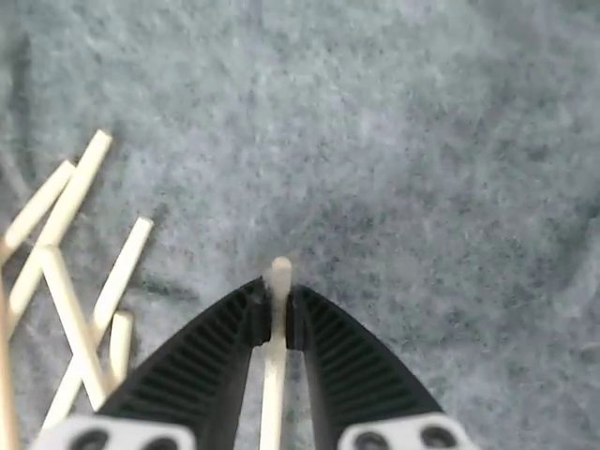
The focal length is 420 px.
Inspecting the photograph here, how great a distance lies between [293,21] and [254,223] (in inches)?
2.29

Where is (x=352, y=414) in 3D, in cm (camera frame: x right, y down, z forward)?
(1.1, 3.7, 8.1)

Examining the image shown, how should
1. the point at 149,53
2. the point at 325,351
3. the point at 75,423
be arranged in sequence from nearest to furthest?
the point at 75,423, the point at 325,351, the point at 149,53

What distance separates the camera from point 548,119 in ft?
0.38

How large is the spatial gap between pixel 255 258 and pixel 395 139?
0.05 m

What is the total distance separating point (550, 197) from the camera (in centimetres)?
12.0

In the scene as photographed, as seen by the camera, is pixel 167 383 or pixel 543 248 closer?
pixel 167 383

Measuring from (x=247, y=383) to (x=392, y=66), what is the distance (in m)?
0.10

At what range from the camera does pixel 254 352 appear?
12.9 cm

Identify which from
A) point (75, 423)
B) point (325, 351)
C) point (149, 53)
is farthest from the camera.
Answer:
point (149, 53)

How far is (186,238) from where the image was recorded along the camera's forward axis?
0.13m

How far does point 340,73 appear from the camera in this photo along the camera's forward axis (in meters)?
0.12

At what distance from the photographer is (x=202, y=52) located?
121mm

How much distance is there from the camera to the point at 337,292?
130 mm

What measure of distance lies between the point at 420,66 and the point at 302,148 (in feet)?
0.13

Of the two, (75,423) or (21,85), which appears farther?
(21,85)

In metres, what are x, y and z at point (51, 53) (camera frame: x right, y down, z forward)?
(-0.072, -0.049, 0.125)

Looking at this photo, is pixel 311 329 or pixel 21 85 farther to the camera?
pixel 21 85

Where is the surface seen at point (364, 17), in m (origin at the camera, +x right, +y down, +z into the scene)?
(0.019, -0.055, 0.117)

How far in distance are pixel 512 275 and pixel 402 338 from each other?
0.04 metres

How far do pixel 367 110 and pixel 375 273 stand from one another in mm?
48

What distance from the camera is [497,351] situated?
127mm

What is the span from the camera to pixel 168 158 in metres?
0.13
